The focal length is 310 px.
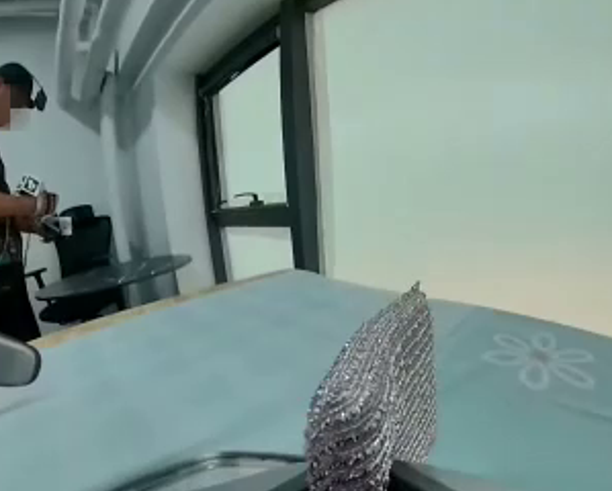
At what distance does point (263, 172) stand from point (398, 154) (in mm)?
812

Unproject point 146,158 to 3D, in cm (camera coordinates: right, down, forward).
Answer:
(-107.8, -61.0, 205.8)

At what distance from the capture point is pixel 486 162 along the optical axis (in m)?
0.775

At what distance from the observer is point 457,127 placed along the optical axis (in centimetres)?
83.1

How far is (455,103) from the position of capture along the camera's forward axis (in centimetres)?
82.7

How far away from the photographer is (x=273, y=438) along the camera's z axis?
24.3 centimetres

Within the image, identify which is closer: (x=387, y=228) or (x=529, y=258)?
(x=529, y=258)

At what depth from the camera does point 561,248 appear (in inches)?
24.72

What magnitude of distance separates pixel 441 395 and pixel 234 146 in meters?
1.803

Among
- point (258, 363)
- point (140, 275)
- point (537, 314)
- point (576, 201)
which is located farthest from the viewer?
point (140, 275)

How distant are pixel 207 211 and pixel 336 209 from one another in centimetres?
109.8

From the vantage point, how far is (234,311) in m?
0.612

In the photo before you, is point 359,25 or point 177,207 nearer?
point 359,25

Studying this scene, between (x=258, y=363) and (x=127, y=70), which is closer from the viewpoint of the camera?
(x=258, y=363)

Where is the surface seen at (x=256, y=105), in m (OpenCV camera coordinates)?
(-0.260, -0.719, 1.587)

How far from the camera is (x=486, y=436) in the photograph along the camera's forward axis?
20.5 cm

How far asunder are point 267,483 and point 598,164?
88.6 cm

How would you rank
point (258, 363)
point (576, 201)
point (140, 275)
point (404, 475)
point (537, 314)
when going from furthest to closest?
point (140, 275), point (537, 314), point (576, 201), point (258, 363), point (404, 475)

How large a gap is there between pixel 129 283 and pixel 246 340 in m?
1.047

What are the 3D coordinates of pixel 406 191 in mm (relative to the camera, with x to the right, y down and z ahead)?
(324, -187, 995)

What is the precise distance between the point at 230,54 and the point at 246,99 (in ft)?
0.980

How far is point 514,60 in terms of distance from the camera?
67.7 centimetres

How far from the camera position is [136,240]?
2.415 meters
